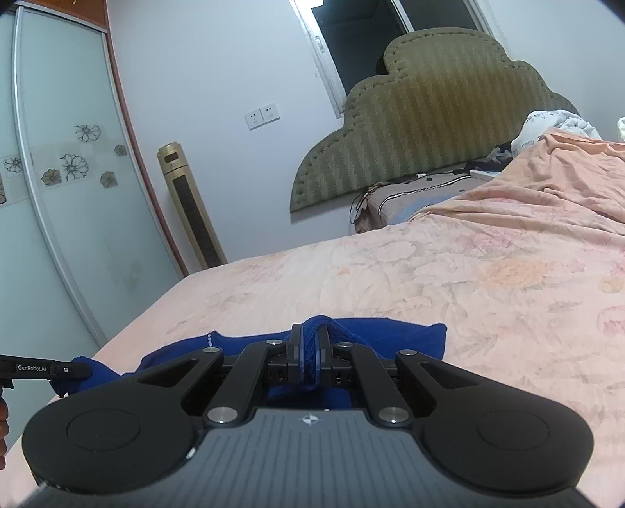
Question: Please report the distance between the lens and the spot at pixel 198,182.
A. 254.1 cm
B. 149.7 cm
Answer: B.

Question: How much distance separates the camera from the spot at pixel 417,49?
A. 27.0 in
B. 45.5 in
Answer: B.

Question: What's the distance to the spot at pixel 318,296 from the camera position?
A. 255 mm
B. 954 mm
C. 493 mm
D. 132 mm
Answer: C.

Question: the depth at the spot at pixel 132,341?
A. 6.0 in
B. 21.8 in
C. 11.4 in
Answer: B.

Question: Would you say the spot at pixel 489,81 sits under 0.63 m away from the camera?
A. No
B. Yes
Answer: A.

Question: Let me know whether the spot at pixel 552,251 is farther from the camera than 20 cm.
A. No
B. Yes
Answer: B.

